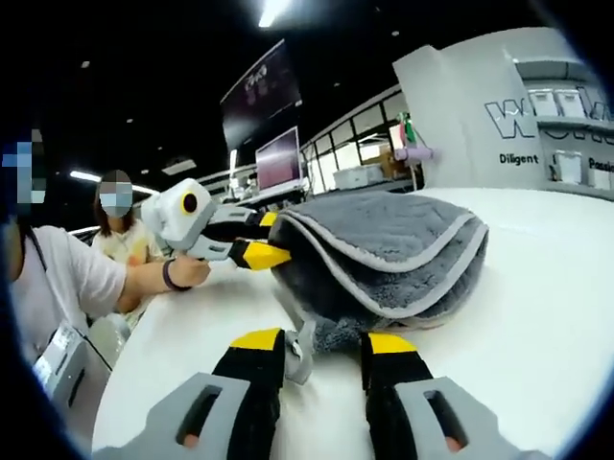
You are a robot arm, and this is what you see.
* **depth of the towel @ column 393, row 249:** 12.5 centimetres
* **more distant: the spot at pixel column 253, row 283 or the monitor @ column 278, row 157:** the monitor @ column 278, row 157
* **camera depth of the spot at pixel column 415, row 203:** 16.9 centimetres
* **camera range to the spot at pixel column 465, row 185:** 194.6 centimetres
* **range to the spot at pixel column 175, row 247:** 21.7 centimetres
* **sensor-to-spot at pixel column 253, row 130 distance:** 79.6 centimetres
